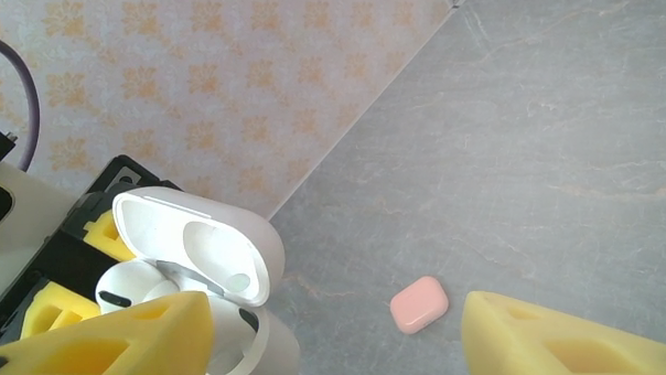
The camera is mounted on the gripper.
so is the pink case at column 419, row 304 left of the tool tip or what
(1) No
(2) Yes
(1)
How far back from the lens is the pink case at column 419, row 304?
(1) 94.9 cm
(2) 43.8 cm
(2)
